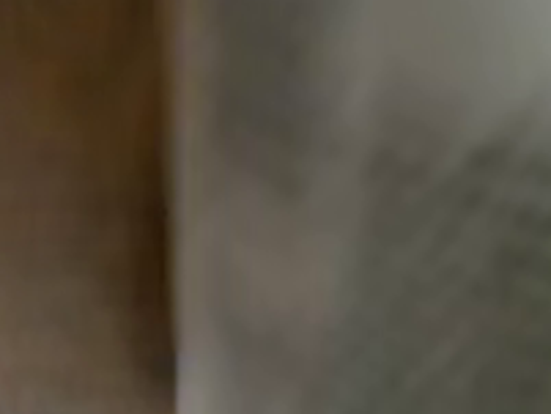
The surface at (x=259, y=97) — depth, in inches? Close to 3.4 inches.
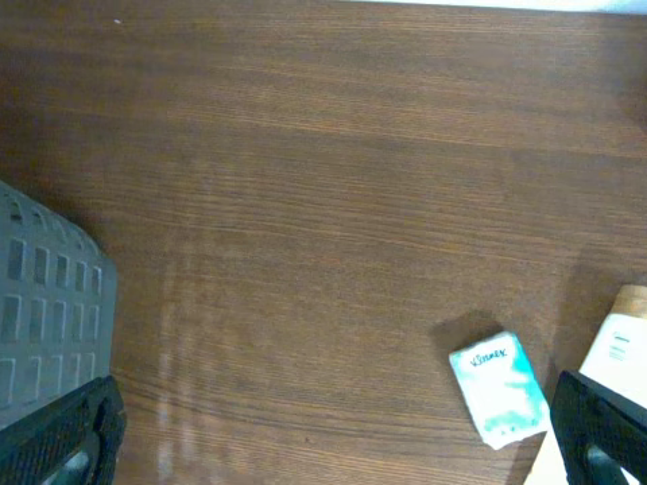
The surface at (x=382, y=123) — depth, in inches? Close to 16.4 inches.
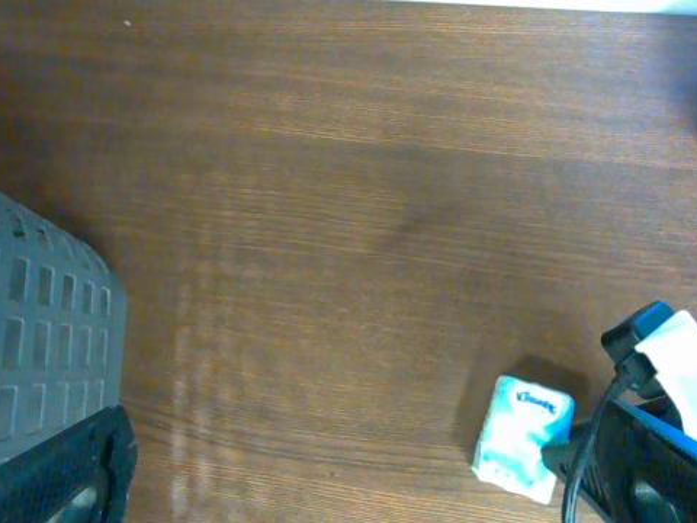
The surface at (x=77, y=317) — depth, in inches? Close to 13.1 inches.
